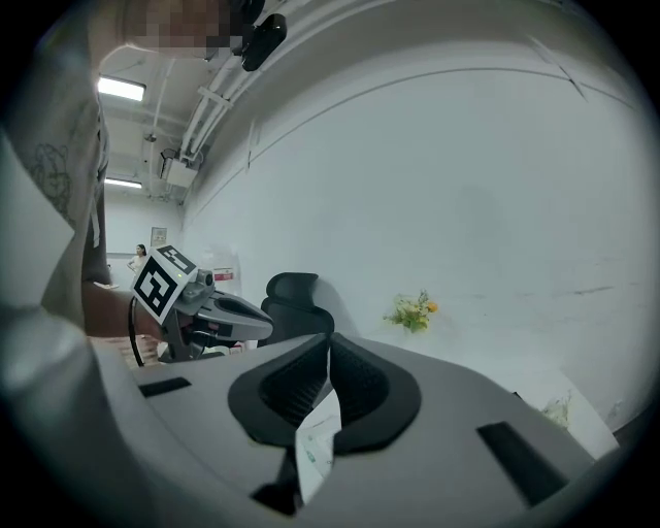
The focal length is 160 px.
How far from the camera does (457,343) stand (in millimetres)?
439

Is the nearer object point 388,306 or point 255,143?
point 388,306

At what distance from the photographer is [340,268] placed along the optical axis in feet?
2.291

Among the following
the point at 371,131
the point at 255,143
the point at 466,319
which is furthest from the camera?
the point at 255,143

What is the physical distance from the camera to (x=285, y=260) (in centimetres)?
89.2

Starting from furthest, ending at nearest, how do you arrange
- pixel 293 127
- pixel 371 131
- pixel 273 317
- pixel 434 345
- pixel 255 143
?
pixel 255 143, pixel 293 127, pixel 273 317, pixel 371 131, pixel 434 345

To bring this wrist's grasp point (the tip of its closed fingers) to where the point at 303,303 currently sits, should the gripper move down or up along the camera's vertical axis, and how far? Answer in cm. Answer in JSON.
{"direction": "down", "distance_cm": 13.9}

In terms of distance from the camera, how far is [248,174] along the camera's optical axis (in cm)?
117.3

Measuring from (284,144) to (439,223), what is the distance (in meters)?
1.069

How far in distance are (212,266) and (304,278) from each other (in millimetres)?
868

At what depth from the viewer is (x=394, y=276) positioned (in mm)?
576

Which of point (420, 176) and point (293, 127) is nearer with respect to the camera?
point (420, 176)

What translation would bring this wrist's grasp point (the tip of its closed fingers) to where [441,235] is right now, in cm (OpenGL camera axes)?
(39.4, 13.9, -37.6)

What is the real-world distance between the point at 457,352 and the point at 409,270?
364 millimetres

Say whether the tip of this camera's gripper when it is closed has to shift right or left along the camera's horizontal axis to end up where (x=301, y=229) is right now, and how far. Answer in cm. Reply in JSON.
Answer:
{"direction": "left", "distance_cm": 15.6}

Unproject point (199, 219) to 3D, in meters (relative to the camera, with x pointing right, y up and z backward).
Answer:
(-2.188, 0.676, -2.083)

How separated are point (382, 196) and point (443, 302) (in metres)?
0.469

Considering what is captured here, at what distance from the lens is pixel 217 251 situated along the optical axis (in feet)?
3.568

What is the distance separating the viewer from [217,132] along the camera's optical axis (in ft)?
6.232

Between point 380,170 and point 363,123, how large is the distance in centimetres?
30.0

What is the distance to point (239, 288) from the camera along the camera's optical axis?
1.207 metres

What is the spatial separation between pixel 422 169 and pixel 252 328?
0.707 meters

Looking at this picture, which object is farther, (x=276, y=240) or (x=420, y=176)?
(x=276, y=240)

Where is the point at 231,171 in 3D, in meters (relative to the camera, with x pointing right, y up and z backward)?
(-1.099, 0.967, -1.403)

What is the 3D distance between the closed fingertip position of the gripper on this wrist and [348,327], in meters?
0.633

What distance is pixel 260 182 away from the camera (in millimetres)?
1052

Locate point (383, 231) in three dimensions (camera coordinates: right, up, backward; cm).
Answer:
(20.2, 11.3, -59.7)
